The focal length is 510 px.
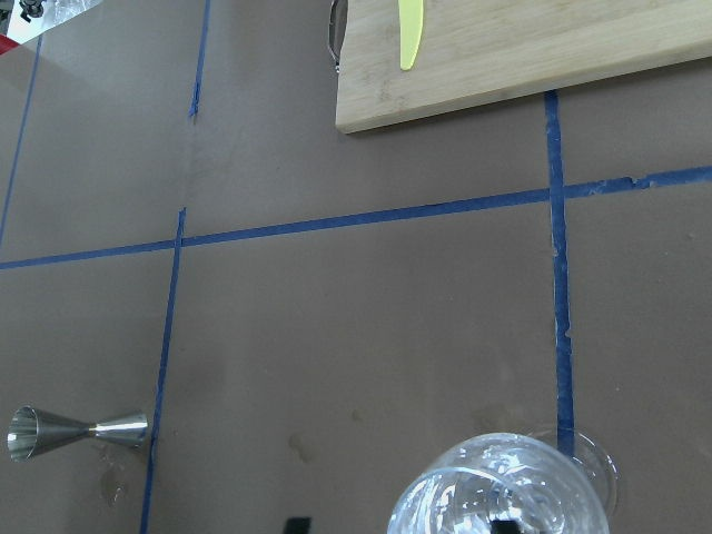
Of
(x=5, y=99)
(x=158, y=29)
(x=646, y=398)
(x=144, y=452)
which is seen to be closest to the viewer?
(x=646, y=398)

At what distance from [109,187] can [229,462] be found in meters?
0.398

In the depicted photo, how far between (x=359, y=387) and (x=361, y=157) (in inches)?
8.16

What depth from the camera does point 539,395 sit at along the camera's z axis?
0.356 meters

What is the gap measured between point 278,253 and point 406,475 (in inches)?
9.21

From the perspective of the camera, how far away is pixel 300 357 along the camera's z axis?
0.463m

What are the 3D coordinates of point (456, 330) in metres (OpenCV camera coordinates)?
(0.076, 0.050, 0.395)

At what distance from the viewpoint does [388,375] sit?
416 millimetres

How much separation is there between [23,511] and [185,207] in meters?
0.421

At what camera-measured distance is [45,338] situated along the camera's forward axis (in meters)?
0.672

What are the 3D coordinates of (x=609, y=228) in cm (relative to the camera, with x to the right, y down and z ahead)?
(17.4, -2.5, 35.6)

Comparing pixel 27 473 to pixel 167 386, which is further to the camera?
pixel 27 473

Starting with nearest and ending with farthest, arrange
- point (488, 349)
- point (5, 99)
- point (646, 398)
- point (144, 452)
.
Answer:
1. point (646, 398)
2. point (488, 349)
3. point (144, 452)
4. point (5, 99)

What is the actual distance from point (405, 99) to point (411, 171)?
0.062 m

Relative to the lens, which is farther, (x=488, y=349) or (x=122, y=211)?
(x=122, y=211)

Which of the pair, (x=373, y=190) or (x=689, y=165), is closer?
(x=689, y=165)

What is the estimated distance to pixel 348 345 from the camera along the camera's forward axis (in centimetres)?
44.0

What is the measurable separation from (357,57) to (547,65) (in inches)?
6.95

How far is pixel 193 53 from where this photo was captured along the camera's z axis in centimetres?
63.7

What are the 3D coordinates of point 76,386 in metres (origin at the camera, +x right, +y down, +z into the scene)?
(-0.338, 0.146, 0.618)

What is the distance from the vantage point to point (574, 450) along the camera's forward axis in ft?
1.106

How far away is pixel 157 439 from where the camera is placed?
53.1 cm

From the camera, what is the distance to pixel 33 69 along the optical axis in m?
0.852
